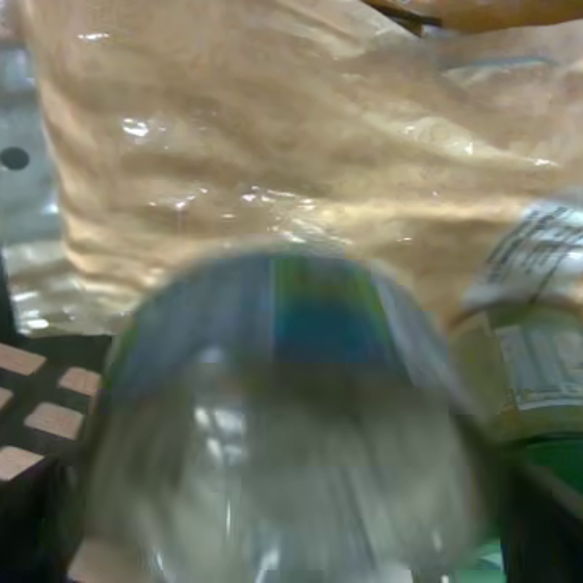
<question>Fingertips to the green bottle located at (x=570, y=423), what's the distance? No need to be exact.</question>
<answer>~91 millimeters</answer>
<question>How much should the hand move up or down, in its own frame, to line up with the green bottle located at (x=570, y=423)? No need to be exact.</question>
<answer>21 millimeters down</answer>
